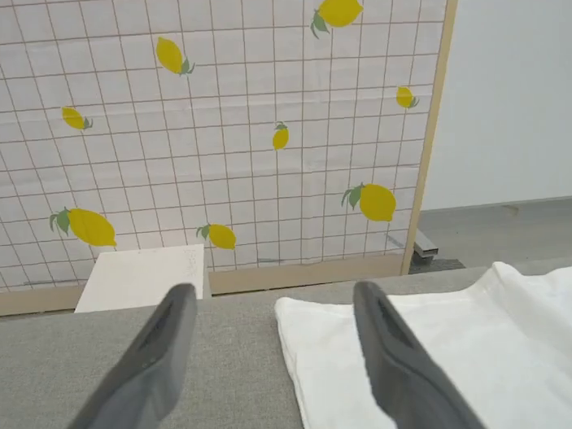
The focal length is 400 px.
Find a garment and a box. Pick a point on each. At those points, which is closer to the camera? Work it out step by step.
Garment: at (552, 396), depth ≈ 23.8 cm
Box: at (141, 277), depth ≈ 76.5 cm
Comparison: 23.8 < 76.5
Answer: garment
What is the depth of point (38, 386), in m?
0.273
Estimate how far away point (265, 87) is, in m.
0.698
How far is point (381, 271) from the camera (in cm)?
94.6
